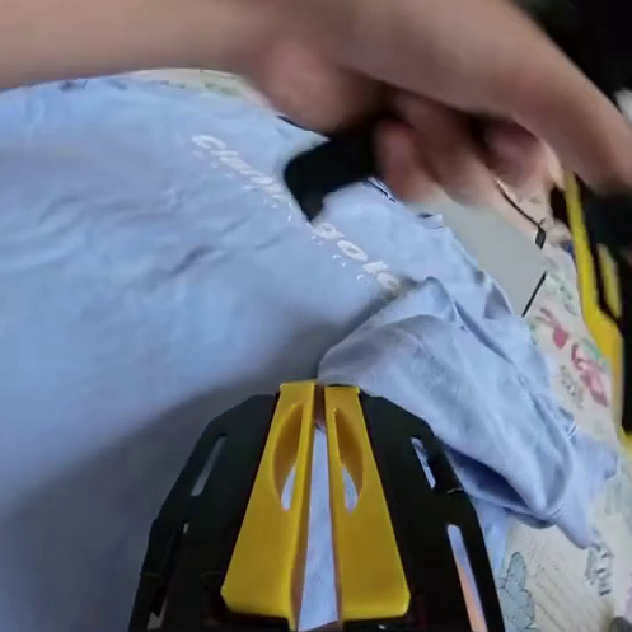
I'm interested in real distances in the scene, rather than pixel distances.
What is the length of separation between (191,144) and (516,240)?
3.499ft

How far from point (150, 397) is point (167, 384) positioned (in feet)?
0.04

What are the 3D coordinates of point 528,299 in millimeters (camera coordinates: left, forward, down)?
(-451, 699, -52)

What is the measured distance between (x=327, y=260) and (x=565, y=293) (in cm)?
107.7

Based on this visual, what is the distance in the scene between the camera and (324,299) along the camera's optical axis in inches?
12.32

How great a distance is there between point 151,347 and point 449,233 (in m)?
0.55

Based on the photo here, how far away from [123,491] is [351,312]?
22.9 centimetres

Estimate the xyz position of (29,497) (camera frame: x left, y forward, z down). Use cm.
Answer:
(13.2, 11.9, 7.5)

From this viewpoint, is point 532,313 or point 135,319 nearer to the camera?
point 135,319

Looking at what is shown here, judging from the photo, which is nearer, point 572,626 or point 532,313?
point 572,626

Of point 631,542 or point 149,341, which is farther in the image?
point 631,542

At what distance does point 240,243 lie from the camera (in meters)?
0.32

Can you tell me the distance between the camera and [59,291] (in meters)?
0.20

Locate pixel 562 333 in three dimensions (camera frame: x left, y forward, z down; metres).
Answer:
(-0.533, 0.677, 0.016)

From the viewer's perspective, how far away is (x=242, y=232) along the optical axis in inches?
12.92

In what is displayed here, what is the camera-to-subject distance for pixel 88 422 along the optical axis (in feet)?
0.51

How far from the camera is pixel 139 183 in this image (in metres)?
0.32

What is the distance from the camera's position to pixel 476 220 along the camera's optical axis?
3.067ft

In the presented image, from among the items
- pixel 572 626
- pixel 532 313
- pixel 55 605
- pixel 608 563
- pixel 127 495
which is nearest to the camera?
pixel 55 605

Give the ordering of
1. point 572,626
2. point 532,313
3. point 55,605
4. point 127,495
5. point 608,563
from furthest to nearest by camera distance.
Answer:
point 532,313 → point 608,563 → point 572,626 → point 127,495 → point 55,605

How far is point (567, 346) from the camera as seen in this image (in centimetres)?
64.3

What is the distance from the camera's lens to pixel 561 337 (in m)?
0.65

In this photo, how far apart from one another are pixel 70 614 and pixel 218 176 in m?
0.40
